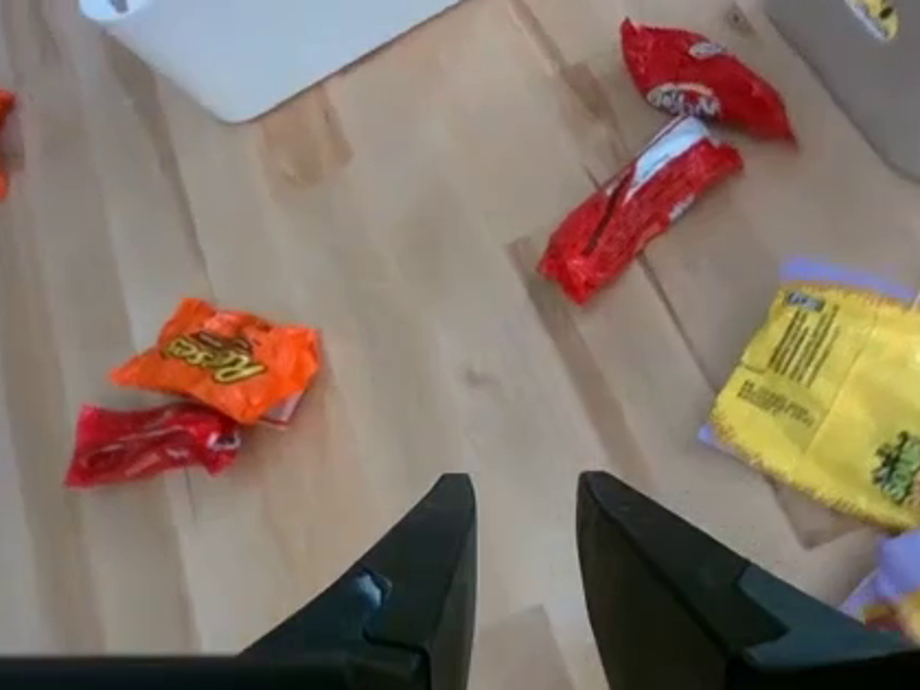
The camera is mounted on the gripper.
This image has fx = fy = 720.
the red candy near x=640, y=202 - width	2.6 cm.
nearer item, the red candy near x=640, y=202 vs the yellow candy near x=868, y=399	The yellow candy.
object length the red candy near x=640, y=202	7.8 cm.
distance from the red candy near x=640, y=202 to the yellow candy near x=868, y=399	10.4 cm.
